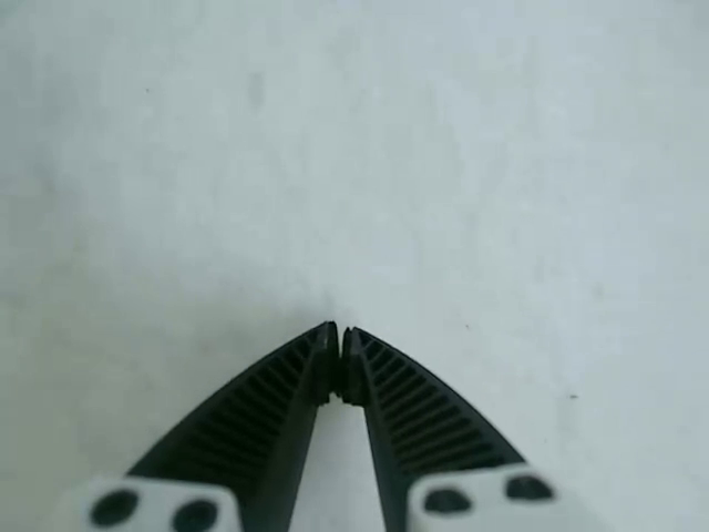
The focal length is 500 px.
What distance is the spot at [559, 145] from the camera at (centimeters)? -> about 15.0 cm
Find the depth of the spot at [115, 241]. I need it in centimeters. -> about 13.0 cm
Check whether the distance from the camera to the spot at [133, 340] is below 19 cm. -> yes
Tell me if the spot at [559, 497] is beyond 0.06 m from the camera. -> yes
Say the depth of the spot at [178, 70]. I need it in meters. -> about 0.134 m
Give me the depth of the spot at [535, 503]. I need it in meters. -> about 0.074 m
